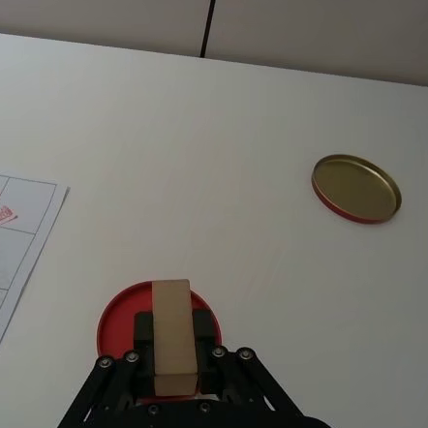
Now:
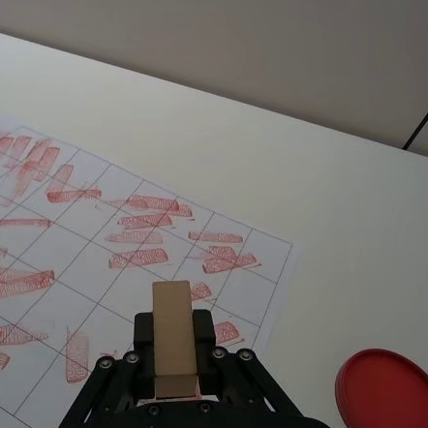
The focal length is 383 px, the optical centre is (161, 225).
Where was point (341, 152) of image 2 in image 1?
[127, 72]
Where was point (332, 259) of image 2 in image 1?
[107, 191]
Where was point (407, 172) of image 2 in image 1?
[200, 81]
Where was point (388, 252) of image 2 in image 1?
[173, 169]
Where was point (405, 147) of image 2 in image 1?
[201, 54]
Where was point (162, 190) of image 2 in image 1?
out of view
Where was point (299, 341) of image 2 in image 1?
[58, 294]
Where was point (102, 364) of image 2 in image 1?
on the gripper
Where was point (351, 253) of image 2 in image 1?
[129, 180]
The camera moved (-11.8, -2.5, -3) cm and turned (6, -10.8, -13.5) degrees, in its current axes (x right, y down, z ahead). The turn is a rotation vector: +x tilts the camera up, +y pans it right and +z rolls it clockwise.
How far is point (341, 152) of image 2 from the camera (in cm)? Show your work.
Match in image 1: (127, 72)
Lens distortion: small
With the camera's turn undone = (127, 72) rotated by (-6, 10.8, 13.5) degrees = (230, 120)
Shift in x = 230 − 341 = -111 px
Pixels from centre = 230 − 161 = 69 px
Depth = (focal length × move right − pixels from centre × move ahead) / shift = (383 × (-11.8) − 69 × (-3)) / (-111) = (-4519.4 − (-207)) / (-111) = -4312.4 / (-111) = 38.9 cm
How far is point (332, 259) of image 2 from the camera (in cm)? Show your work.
Match in image 1: (107, 191)
Lens distortion: small
With the camera's turn undone = (107, 191) rotated by (-6, 10.8, 13.5) degrees = (184, 228)
Shift in x = 184 − 332 = -148 px
Pixels from centre = 184 − 161 = 23 px
Depth = (focal length × move right − pixels from centre × move ahead) / shift = (383 × (-11.8) − 23 × (-3)) / (-148) = (-4519.4 − (-69)) / (-148) = -4450.4 / (-148) = 30.1 cm
